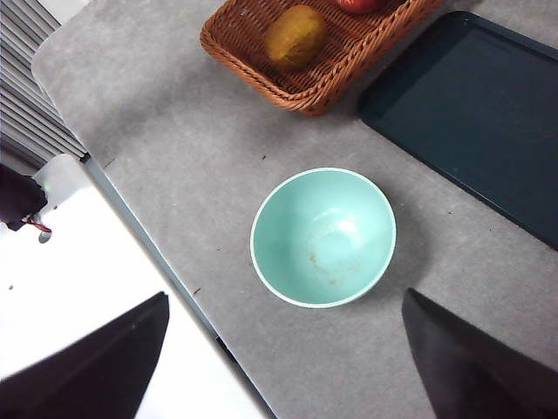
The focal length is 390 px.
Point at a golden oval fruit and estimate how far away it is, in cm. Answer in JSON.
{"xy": [296, 37], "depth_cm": 41.3}
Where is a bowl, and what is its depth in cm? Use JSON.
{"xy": [323, 237], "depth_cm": 37.0}
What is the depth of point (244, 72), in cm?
41.0
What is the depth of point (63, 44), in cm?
64.4
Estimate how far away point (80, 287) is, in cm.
42.8
